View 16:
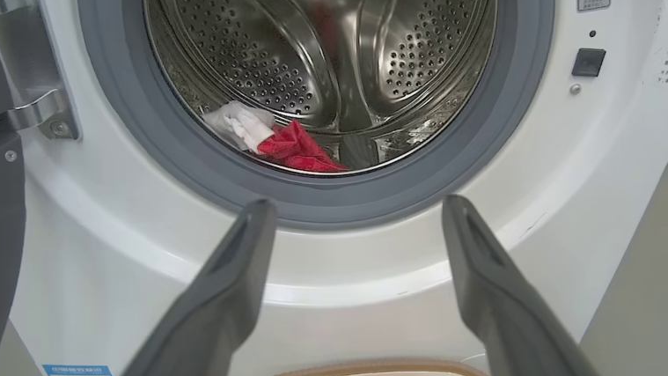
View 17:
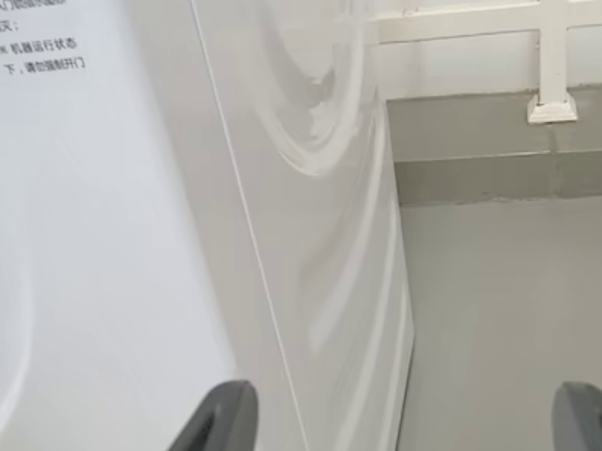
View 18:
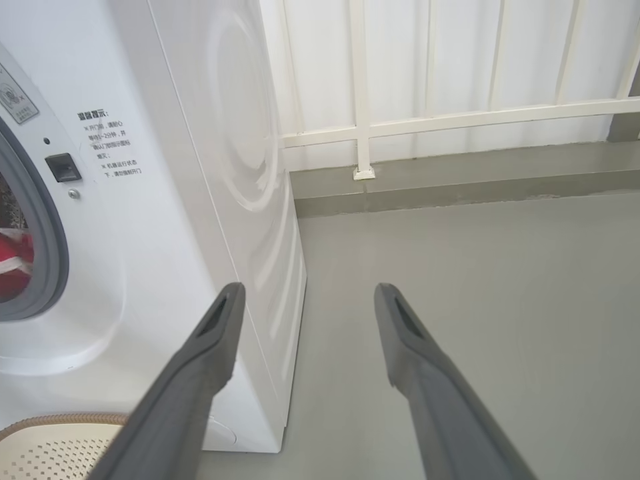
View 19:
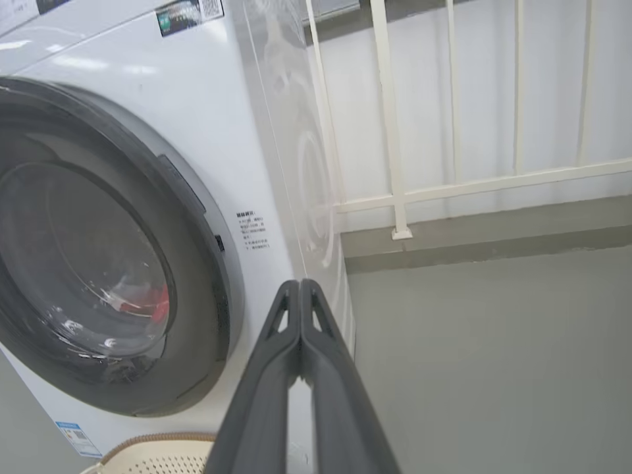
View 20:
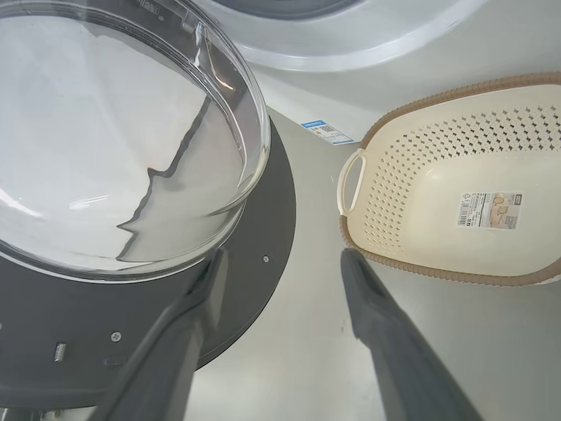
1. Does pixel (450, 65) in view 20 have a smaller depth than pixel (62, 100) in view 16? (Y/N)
N
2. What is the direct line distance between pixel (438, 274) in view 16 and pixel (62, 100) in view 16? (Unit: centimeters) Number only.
35.1
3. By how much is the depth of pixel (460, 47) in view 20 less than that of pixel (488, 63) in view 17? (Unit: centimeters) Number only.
93.0
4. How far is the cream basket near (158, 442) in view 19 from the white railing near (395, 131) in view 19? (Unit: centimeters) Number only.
115.1
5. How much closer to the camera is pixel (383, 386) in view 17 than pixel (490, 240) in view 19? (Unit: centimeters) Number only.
51.0
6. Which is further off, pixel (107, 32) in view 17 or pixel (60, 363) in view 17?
pixel (60, 363) in view 17
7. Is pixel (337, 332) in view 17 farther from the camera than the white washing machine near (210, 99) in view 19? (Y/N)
Y
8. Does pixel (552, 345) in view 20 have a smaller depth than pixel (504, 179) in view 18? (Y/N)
Y
